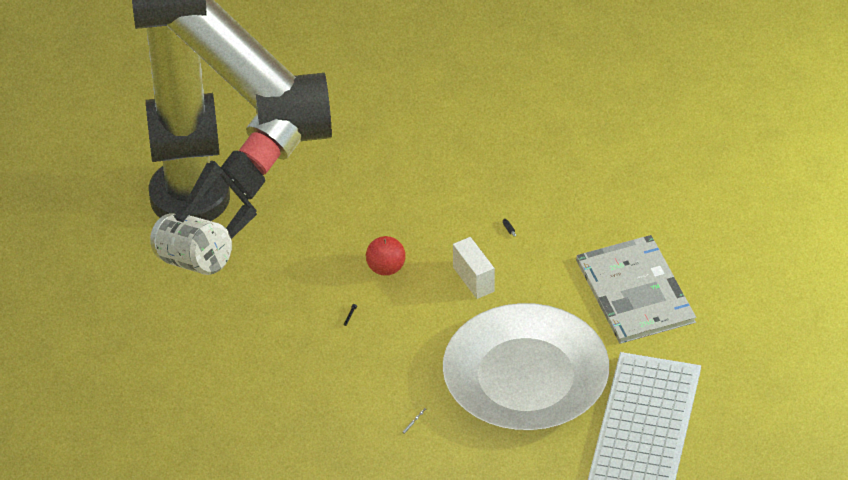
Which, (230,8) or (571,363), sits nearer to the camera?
(571,363)

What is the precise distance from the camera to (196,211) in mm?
5069

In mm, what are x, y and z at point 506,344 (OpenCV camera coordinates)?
(132, 167, 4899)

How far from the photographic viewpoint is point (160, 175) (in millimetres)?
5126

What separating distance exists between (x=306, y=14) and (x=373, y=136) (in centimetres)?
33.0

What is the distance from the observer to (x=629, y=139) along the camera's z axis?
5212 millimetres

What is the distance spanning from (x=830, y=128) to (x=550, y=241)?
546 mm

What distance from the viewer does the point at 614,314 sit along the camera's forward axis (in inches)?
193.92

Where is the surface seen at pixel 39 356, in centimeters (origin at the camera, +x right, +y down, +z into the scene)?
(-61.4, 18.6, 490.5)

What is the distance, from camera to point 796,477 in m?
4.709

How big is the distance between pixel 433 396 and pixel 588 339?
0.267 m

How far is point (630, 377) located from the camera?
4834mm

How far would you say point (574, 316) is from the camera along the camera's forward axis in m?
4.909

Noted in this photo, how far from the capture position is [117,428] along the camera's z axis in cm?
480.1

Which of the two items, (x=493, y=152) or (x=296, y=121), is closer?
(x=296, y=121)

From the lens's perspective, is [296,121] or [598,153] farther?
[598,153]

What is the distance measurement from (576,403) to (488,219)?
432mm
